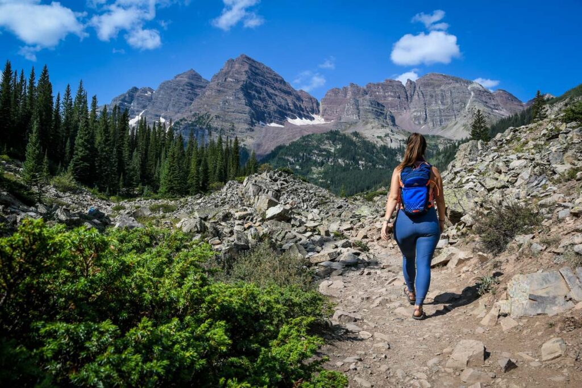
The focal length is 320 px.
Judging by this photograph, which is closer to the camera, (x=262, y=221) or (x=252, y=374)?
(x=252, y=374)

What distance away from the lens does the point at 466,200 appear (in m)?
12.0

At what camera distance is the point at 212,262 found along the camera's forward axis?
28.3ft

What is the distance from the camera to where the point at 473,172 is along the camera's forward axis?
16719 mm

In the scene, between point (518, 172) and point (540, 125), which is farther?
point (540, 125)

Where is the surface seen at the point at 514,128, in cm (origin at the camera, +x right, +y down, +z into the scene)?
(1654, -485, 2345)

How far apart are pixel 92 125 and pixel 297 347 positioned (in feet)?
254

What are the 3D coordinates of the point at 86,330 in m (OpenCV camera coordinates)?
(-1.35, 0.90, 2.09)

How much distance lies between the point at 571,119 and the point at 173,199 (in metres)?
38.8

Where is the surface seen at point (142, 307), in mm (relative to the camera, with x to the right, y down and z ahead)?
(-1318, 1003, 2807)

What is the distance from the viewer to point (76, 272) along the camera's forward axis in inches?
101

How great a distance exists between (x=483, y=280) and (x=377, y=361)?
2.77 metres

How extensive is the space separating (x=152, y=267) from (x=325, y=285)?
5.66 metres

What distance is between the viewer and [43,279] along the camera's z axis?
7.43 ft

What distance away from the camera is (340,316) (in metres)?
5.79

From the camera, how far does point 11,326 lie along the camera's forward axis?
6.95ft

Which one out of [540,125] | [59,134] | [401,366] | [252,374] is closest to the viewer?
[252,374]

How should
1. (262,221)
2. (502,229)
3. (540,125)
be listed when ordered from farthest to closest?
(540,125) > (262,221) > (502,229)

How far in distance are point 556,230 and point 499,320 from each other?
2.94m

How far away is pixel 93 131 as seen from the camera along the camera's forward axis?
6100 centimetres

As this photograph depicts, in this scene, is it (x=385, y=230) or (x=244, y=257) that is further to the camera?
(x=244, y=257)

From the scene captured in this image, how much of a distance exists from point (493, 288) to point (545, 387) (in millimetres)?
2393

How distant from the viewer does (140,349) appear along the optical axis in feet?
6.96
